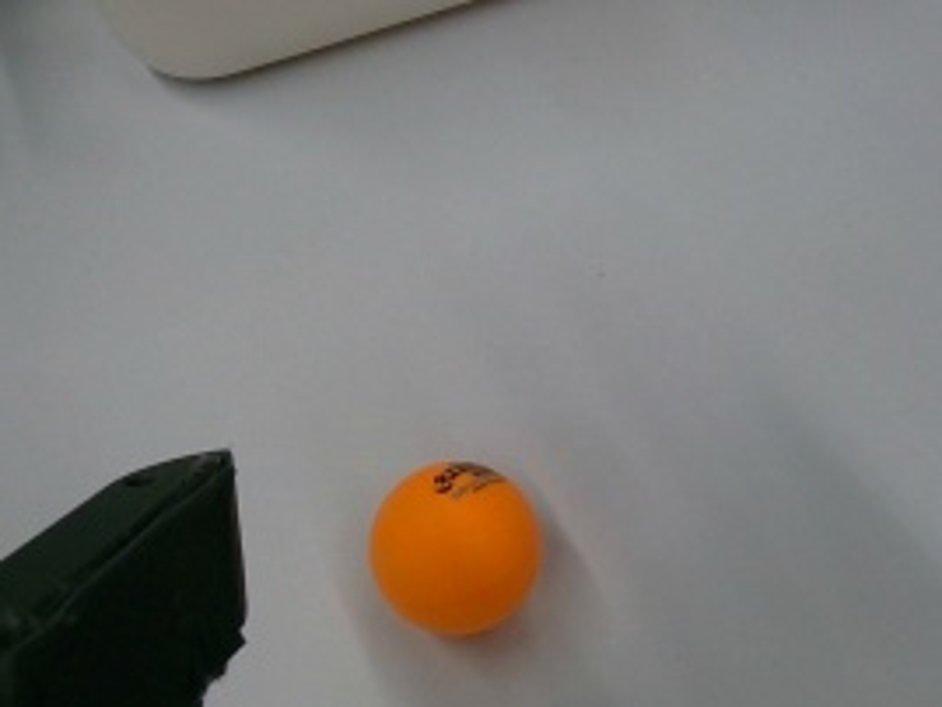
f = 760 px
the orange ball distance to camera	6.4 inches
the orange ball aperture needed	1.5 inches
